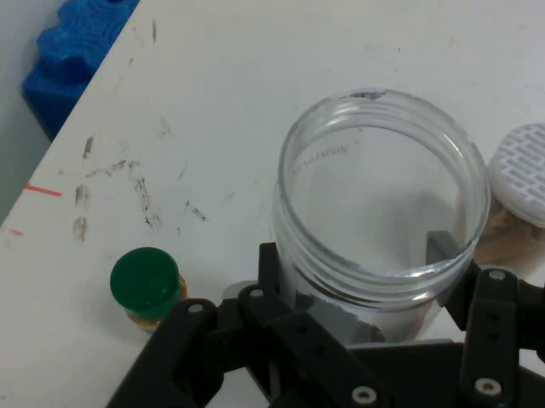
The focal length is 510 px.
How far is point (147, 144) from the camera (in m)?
0.448
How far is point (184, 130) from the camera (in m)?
0.456
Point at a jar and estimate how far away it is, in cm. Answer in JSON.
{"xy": [349, 265], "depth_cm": 15.2}
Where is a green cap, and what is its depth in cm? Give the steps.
Location: (145, 278)
Endpoints: (123, 306), (172, 257)
Apparent span = sqrt((172 - 123)**2 + (306 - 257)**2) = 69 px
Physical span ~ 3.5 cm
Depth = focal length * physical span / apparent span = 510 * 3.5 / 69 = 25.9 cm
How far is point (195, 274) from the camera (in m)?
0.385
